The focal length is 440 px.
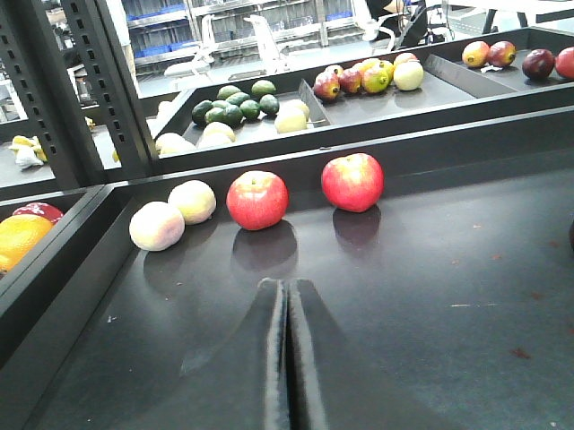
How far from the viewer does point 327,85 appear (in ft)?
4.323

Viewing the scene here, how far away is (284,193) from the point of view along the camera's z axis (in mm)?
704

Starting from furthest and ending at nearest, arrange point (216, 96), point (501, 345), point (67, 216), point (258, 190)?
1. point (216, 96)
2. point (67, 216)
3. point (258, 190)
4. point (501, 345)

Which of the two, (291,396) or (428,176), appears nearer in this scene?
(291,396)

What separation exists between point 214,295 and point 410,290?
0.812 feet

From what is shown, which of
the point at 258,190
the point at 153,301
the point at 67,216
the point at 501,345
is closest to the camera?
the point at 501,345

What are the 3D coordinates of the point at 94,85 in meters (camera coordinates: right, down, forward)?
(-0.327, -0.202, 0.769)

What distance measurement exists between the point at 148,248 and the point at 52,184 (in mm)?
385

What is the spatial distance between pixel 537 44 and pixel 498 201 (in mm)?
1009

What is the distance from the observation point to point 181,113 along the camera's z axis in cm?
133.6

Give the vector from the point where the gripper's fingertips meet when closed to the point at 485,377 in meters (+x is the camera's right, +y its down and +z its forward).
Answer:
(0.178, 0.125, 0.276)

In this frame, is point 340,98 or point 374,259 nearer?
point 374,259

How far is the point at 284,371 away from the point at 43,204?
33.19 inches

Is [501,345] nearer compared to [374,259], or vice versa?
[501,345]

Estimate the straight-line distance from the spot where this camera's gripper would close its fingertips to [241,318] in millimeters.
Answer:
428

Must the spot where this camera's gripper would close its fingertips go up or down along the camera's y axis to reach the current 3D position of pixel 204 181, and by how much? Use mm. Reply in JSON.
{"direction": "up", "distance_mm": 69}

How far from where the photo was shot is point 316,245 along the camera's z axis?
0.647 m

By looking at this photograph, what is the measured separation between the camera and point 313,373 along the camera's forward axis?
74mm

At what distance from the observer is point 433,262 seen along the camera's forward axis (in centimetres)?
55.9

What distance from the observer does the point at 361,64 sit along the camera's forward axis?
55.45 inches

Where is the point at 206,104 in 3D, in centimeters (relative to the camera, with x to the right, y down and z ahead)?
(-23.4, -29.5, 132.8)

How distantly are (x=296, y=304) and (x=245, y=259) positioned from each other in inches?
21.78

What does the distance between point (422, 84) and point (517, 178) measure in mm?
712

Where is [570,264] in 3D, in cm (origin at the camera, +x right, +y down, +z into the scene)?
(32.6, 7.1, 50.8)

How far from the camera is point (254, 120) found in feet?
4.311

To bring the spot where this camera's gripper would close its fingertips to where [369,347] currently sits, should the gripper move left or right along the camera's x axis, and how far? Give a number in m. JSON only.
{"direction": "right", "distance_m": 0.086}

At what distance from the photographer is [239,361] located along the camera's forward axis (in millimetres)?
77
